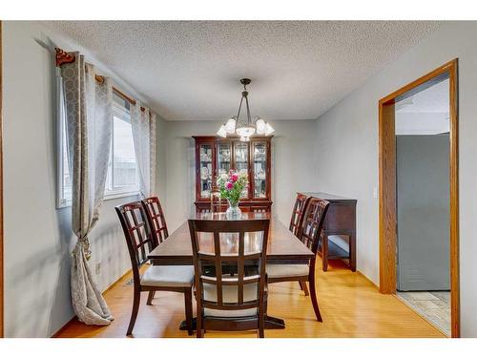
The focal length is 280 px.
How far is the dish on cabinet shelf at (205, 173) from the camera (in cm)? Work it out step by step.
Edge pixels: (205, 166), (205, 180)
Real size ≈ 23.5 cm
Apparent size = 180 − 166 = 14 px
Distance = focal length × real size ÷ apparent size = 280 × 23.5 ÷ 14 = 470.0 cm
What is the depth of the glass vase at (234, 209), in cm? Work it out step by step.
Edge pixels: (233, 199), (233, 219)
Real size ≈ 19.7 cm
Apparent size = 219 − 199 = 20 px
Distance = focal length × real size ÷ apparent size = 280 × 19.7 ÷ 20 = 275.8 cm
